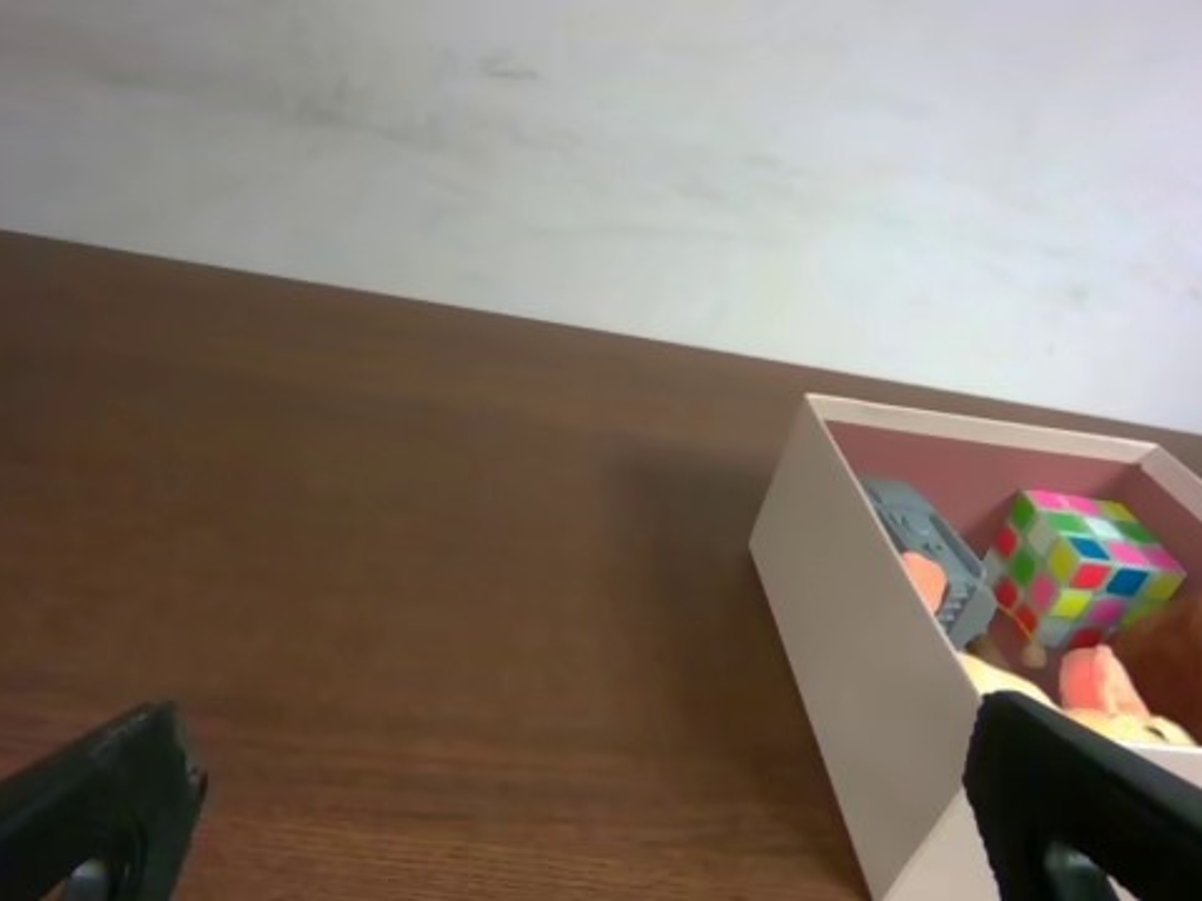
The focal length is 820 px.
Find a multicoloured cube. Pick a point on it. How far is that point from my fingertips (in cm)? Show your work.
Where the fingertips would meet: at (582, 740), depth ≈ 9.5 cm
Multicoloured cube: at (1080, 571), depth ≈ 37.3 cm
Forward = object depth - fingertip depth = 37.3 - 9.5 = 27.8 cm
Right of the fingertips ≈ 22.7 cm
Down from the fingertips ≈ 2.1 cm
Total distance = √(forward² + right² + down²) = √(27.8² + 22.7² + 2.1²) = 36.0 cm
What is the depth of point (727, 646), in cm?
36.0
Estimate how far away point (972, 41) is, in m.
0.526
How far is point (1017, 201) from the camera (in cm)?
58.0
